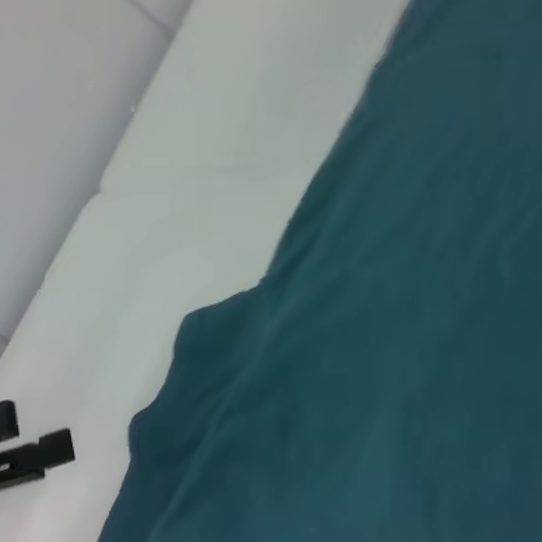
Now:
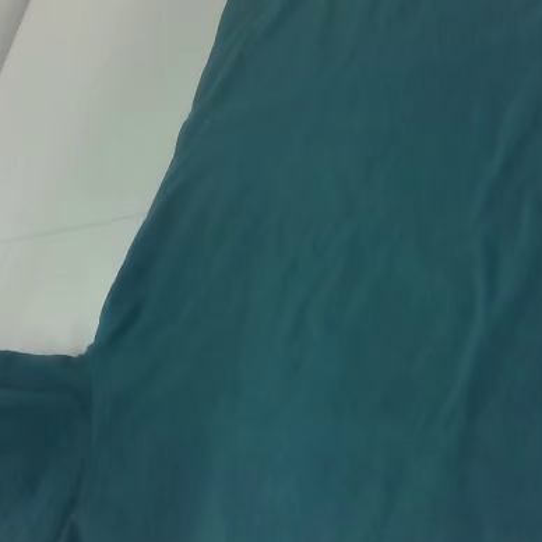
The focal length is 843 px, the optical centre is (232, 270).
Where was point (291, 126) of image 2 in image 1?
[493, 67]
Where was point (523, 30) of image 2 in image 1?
out of view
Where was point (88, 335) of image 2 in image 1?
[259, 271]
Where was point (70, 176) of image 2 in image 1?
[247, 118]
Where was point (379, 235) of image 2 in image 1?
out of view
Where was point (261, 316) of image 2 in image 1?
[449, 254]
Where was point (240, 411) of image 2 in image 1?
[421, 345]
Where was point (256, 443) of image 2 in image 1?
[436, 377]
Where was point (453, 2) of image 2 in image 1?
out of view
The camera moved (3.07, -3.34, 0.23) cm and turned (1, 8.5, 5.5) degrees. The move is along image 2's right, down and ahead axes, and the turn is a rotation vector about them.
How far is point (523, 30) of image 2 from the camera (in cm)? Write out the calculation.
Match in image 1: out of view, so can't triangulate
Estimated depth ≈ 42.3 cm
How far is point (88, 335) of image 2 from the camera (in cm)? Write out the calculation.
Match in image 1: (259, 271)
Lens distortion: small
Without the rotation = (259, 271) rotated by (-1, -8.5, -5.5) degrees = (134, 289)
Disparity in x = 134 - 88 = 46 px
Pixels from centre = 134 - 232 = -98 px
Depth = (focal length × move right - pixels from centre × move ahead) / disparity = (843 × 3.07 - (-98) × 0.23) / 46 = (2588.01 - (-22.54)) / 46 = 2610.55 / 46 = 56.8 cm
